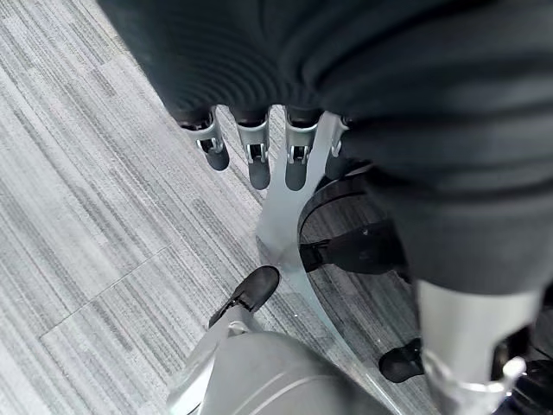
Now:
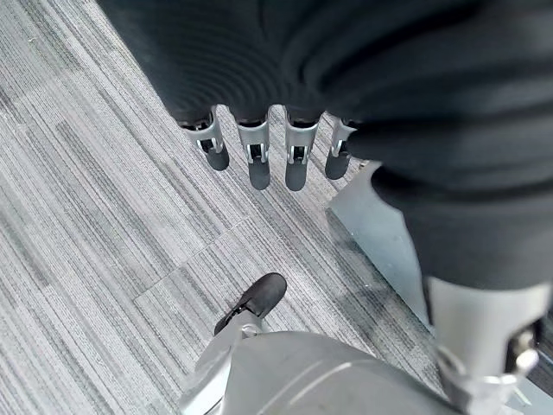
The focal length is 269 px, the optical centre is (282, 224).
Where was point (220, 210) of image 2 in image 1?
[140, 238]
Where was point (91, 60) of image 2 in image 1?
[7, 79]
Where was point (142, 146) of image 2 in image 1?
[56, 170]
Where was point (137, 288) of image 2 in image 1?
[45, 324]
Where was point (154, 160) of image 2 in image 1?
[69, 184]
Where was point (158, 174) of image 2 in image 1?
[73, 199]
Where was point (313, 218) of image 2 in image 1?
[242, 244]
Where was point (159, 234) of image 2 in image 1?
[70, 265]
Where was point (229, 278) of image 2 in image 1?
[146, 312]
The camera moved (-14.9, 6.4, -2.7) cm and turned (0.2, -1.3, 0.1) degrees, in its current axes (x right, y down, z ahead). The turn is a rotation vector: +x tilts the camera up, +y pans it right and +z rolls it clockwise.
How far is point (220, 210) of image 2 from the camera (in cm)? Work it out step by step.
In image 1: (140, 238)
Lens distortion: small
Without the rotation = (140, 238) rotated by (-0.2, 1.3, -0.1) degrees = (148, 239)
Disparity in x = 148 − 220 = -72 px
Pixels from centre = 148 − 282 = -134 px
Depth = (focal length × move right − pixels from centre × move ahead) ÷ disparity = (269 × (-14.9) − (-134) × (-2.7)) ÷ (-72) = (-4008.1 − 361.8) ÷ (-72) = -4369.9 ÷ (-72) = 60.7 cm
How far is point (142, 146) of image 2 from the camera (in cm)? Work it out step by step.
In image 1: (56, 170)
Lens distortion: small
Without the rotation = (56, 170) rotated by (-0.2, 1.3, -0.1) degrees = (66, 172)
Disparity in x = 66 − 142 = -76 px
Pixels from centre = 66 − 282 = -216 px
Depth = (focal length × move right − pixels from centre × move ahead) ÷ disparity = (269 × (-14.9) − (-216) × (-2.7)) ÷ (-76) = (-4008.1 − 583.2) ÷ (-76) = -4591.3 ÷ (-76) = 60.4 cm
